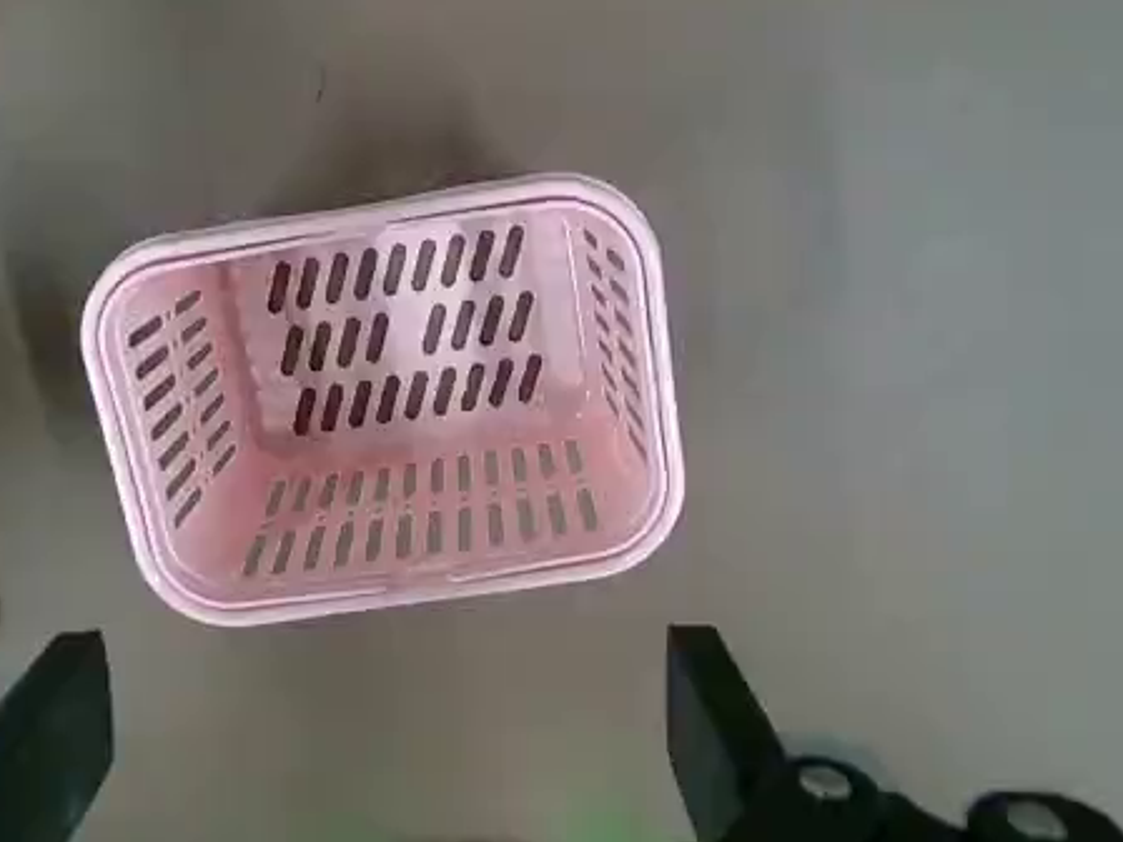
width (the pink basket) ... 27 centimetres
